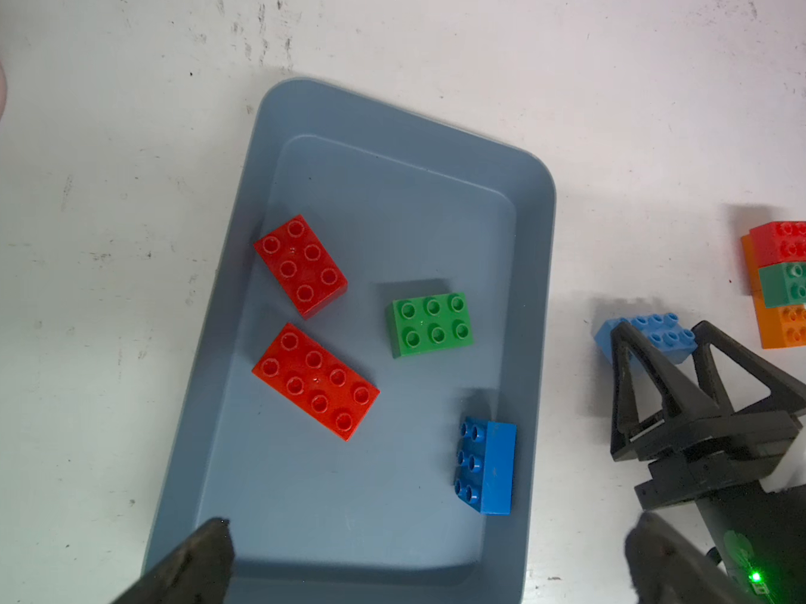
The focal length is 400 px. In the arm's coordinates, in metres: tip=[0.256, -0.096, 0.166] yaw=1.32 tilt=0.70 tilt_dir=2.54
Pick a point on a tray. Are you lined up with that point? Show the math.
Tray: at (540, 265)
Where the gripper would land if lowered vertically: (362, 444)
Error right in the picture ≈ 0.114 m
Error up in the picture ≈ 0.108 m
Picture right, in the arm's axes = (cos(yaw), sin(yaw)) = (cos(1.32), sin(1.32)) = (0.248, 0.969)
Picture up, in the arm's axes = (-sin(yaw), cos(yaw)) = (-0.969, 0.248)
Move = error right × picture right + error up × picture up = 0.114 × (0.248, 0.969) + 0.108 × (-0.969, 0.248) = (-0.076, 0.137) m
Goal = tip + move = (0.256, -0.096) + (-0.076, 0.137) = (0.180, 0.041) m
Distance to move = √((-0.076)² + 0.137²) = 0.157 m
Lined up (within 0.02 m)? 0.157 ≥ 0.02, so no
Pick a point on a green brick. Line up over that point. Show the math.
Green brick: at (431, 323)
Where the gripper would land if lowered vertically: (362, 444)
Error right in the picture ≈ 0.037 m
Error up in the picture ≈ 0.068 m
Picture right, in the arm's axes = (cos(yaw), sin(yaw)) = (cos(1.32), sin(1.32)) = (0.248, 0.969)
Picture up, in the arm's axes = (-sin(yaw), cos(yaw)) = (-0.969, 0.248)
Move = error right × picture right + error up × picture up = 0.037 × (0.248, 0.969) + 0.068 × (-0.969, 0.248) = (-0.057, 0.053) m
Goal = tip + move = (0.256, -0.096) + (-0.057, 0.053) = (0.199, -0.043) m
Distance to move = √((-0.057)² + 0.053²) = 0.078 m
Lined up to begin with (within 0.02 m)? 0.078 ≥ 0.02, so no
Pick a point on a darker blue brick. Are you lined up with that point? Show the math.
Darker blue brick: at (487, 475)
Where the gripper would land if lowered vertically: (362, 444)
Error right in the picture ≈ 0.068 m
Error up in the picture ≈ -0.015 m
Picture right, in the arm's axes = (cos(yaw), sin(yaw)) = (cos(1.32), sin(1.32)) = (0.248, 0.969)
Picture up, in the arm's axes = (-sin(yaw), cos(yaw)) = (-0.969, 0.248)
Move = error right × picture right + error up × picture up = 0.068 × (0.248, 0.969) + (-0.015) × (-0.969, 0.248) = (0.031, 0.062) m
Goal = tip + move = (0.256, -0.096) + (0.031, 0.062) = (0.287, -0.034) m
Distance to move = √(0.031² + 0.062²) = 0.069 m
Lined up (within 0.02 m)? 0.069 ≥ 0.02, so no
